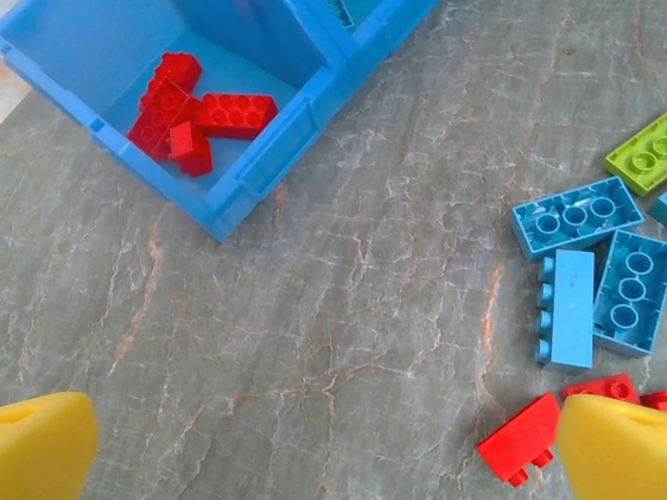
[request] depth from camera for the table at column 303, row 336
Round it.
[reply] 12 in
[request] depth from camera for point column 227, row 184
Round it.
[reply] 12 in
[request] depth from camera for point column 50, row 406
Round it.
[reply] 3 in
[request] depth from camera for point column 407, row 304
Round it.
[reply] 12 in
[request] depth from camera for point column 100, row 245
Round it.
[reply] 15 in
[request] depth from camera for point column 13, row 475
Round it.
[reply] 3 in
